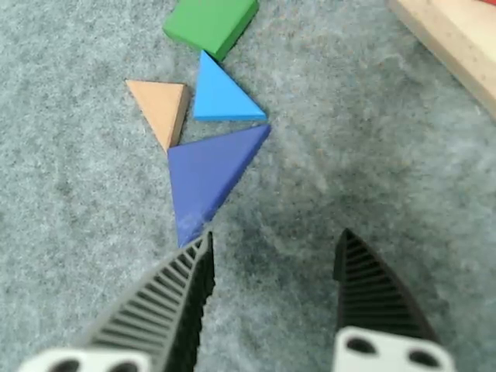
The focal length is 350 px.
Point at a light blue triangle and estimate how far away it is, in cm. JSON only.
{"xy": [221, 94], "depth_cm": 14.5}
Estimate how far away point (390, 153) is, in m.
0.130
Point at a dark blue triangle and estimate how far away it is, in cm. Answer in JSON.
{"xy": [207, 172], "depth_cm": 13.6}
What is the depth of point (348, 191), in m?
0.130
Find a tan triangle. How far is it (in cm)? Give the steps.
Position in the image: (161, 108)
Edges: (144, 116), (188, 92)
Apparent size = √((188 − 144)² + (116 − 92)²) = 50 px
Real size ≈ 2.2 cm
Distance = focal length × real size / apparent size = 350 × 2.2 / 50 = 15.4 cm
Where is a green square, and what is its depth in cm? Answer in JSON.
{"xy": [210, 22], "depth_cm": 15.4}
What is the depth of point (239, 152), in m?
0.135
